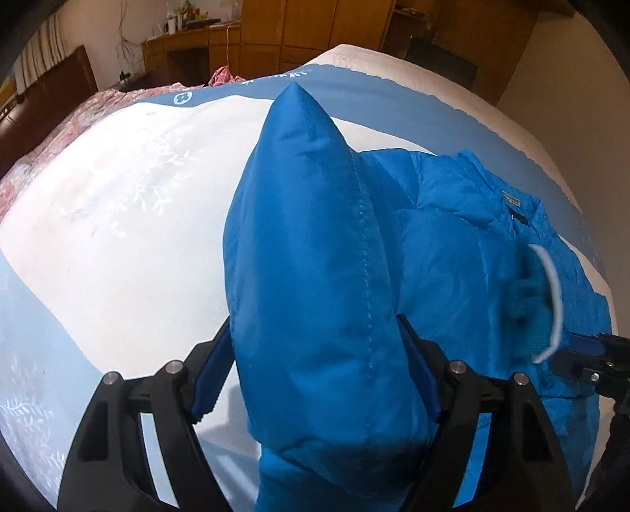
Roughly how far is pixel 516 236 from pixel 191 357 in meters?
0.303

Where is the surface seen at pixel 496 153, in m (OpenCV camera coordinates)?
(0.349, -0.205, 0.336)

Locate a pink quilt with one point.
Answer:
(47, 150)

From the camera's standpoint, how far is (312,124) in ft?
0.331

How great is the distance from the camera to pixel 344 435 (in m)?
0.068

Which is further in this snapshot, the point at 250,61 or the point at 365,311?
the point at 250,61

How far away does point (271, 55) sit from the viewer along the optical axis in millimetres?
1395

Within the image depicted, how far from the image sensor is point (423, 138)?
278 millimetres

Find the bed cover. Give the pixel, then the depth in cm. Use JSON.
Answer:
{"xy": [118, 236], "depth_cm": 15.7}

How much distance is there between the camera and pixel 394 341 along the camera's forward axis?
88 millimetres

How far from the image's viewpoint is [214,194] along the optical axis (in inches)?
7.43

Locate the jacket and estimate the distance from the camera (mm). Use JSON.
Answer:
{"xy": [307, 236], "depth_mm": 85}

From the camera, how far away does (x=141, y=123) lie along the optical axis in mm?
237

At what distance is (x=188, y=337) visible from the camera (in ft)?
0.431

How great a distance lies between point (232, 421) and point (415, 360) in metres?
0.107

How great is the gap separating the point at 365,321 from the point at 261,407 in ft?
0.178

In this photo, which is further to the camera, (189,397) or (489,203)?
(489,203)

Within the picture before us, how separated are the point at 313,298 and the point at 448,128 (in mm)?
411

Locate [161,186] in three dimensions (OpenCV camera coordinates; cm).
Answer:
(-14.5, -6.8, 18.7)

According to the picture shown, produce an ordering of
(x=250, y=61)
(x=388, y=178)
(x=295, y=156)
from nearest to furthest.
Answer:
(x=295, y=156) < (x=388, y=178) < (x=250, y=61)
